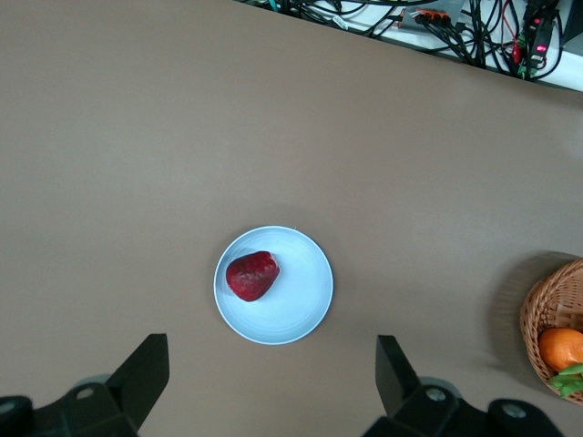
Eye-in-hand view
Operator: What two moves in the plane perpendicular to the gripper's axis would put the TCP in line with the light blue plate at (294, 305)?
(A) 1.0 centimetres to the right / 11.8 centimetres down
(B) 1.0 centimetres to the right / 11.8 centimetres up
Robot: A
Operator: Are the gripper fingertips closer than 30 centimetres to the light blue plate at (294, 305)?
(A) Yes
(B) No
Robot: B
